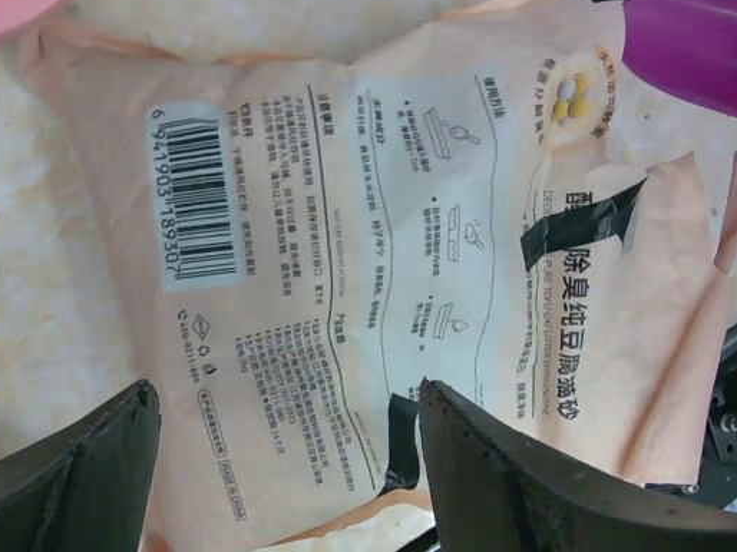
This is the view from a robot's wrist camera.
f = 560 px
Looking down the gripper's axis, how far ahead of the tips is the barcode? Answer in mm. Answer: 84 millimetres
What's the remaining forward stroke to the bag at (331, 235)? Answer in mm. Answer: 87 millimetres
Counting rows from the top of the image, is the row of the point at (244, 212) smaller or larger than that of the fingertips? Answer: smaller
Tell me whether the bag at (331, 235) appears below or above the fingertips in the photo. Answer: above
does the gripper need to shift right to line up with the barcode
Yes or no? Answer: no
